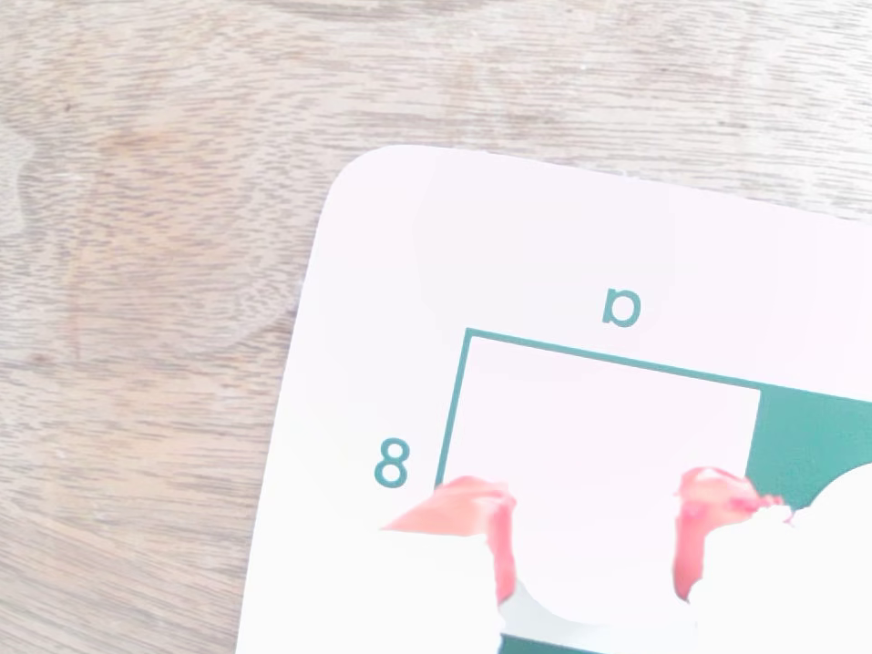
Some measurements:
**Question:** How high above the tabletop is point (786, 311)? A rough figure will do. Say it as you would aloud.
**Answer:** zero centimetres

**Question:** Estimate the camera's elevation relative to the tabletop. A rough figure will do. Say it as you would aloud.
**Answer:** fourteen centimetres

